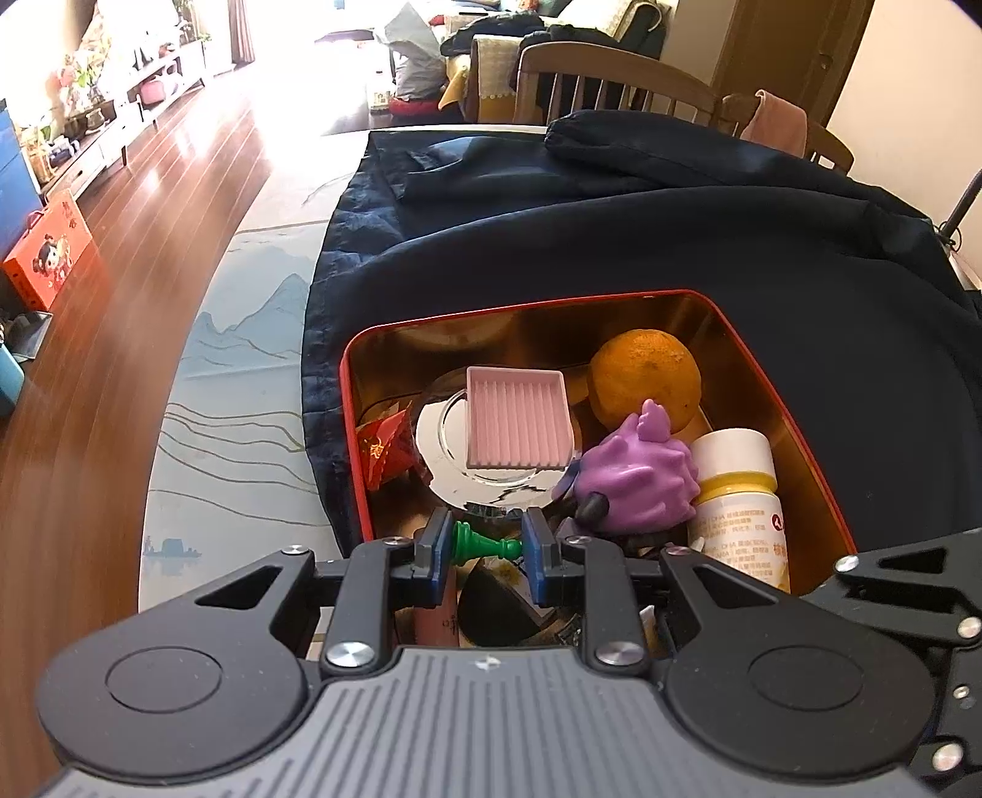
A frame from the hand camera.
**On which side should I place a label so it sits over the dark blue cloth at (840, 289), left or right?**
right

**For someone looking through this camera's viewfinder, is the white pill bottle at (738, 519) on their left or right?**
right

